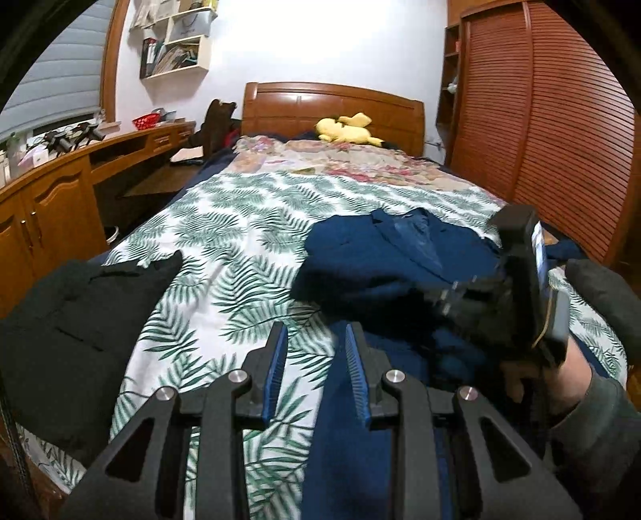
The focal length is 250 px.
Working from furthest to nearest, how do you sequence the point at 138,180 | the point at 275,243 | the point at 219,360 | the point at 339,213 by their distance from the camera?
1. the point at 138,180
2. the point at 339,213
3. the point at 275,243
4. the point at 219,360

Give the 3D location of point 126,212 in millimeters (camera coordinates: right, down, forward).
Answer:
(-1005, -283, 982)

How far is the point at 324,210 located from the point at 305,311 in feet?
1.192

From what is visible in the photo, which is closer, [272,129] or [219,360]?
[219,360]

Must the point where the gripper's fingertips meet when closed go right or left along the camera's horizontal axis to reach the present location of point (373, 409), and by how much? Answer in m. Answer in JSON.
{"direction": "right", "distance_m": 0.017}

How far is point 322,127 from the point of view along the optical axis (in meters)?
1.493

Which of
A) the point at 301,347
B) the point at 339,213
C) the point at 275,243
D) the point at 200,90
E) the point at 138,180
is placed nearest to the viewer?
the point at 301,347

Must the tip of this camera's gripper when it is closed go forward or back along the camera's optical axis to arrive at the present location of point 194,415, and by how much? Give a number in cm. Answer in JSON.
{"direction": "back", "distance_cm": 7.2}

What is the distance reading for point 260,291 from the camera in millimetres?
343

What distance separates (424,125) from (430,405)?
87.62 inches

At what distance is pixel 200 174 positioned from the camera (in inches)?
36.51

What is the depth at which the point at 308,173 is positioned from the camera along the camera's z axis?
3.107ft

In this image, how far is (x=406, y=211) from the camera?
0.692 m

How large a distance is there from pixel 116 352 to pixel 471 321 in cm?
33.9

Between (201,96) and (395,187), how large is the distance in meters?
1.716

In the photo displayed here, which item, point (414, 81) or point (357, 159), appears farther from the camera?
point (414, 81)

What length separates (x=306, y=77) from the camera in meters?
1.491

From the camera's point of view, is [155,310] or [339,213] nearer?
[155,310]

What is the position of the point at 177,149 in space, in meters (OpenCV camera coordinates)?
(-0.993, -0.828, 1.384)

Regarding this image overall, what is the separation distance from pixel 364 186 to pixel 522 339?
2.728 ft

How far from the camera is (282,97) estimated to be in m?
1.514

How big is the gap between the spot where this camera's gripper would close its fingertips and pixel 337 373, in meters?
0.111

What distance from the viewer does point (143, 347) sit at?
0.658ft

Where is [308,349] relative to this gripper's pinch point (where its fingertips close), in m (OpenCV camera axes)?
(-0.010, 0.059, 0.136)

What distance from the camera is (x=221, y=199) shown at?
0.647m

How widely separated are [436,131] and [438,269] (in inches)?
78.42

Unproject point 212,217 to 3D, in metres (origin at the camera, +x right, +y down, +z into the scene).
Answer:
(-0.253, -0.116, 0.542)
